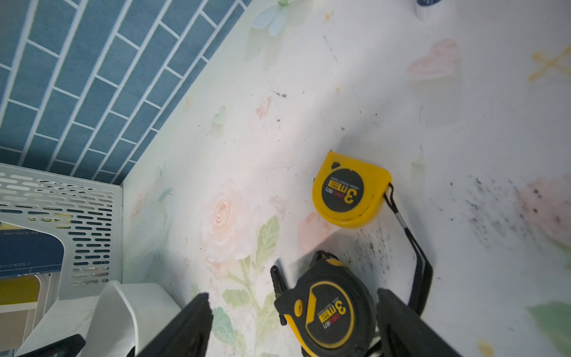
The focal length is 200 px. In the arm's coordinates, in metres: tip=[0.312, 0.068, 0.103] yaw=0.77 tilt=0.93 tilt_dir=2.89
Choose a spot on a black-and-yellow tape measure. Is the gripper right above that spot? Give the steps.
Black-and-yellow tape measure: at (327, 309)
Where the gripper would land: (341, 282)
Offset right in the picture ≈ -0.010 m
Offset up in the picture ≈ -0.016 m
Picture right, in the arm's axes = (cos(yaw), sin(yaw)) = (cos(0.77), sin(0.77)) = (0.718, 0.696)
Picture up, in the arm's axes = (-sin(yaw), cos(yaw)) = (-0.696, 0.718)
Move = offset right × picture right + offset up × picture up = -0.010 × (0.718, 0.696) + (-0.016) × (-0.696, 0.718) = (0.004, -0.018) m
Goal = tip + move = (0.312, 0.068) + (0.004, -0.018) = (0.316, 0.050) m
Distance to move = √(0.004² + (-0.018)²) = 0.018 m
Lined up (within 0.02 m)? 0.018 < 0.02, so yes
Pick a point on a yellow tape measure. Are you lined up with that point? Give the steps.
Yellow tape measure: at (349, 192)
Where the gripper would land: (341, 282)
Offset right in the picture ≈ 0.010 m
Offset up in the picture ≈ 0.063 m
Picture right, in the arm's axes = (cos(yaw), sin(yaw)) = (cos(0.77), sin(0.77)) = (0.718, 0.696)
Picture up, in the arm's axes = (-sin(yaw), cos(yaw)) = (-0.696, 0.718)
Move = offset right × picture right + offset up × picture up = 0.010 × (0.718, 0.696) + 0.063 × (-0.696, 0.718) = (-0.037, 0.052) m
Goal = tip + move = (0.312, 0.068) + (-0.037, 0.052) = (0.275, 0.120) m
Distance to move = √((-0.037)² + 0.052²) = 0.064 m
Lined up (within 0.02 m)? 0.064 ≥ 0.02, so no
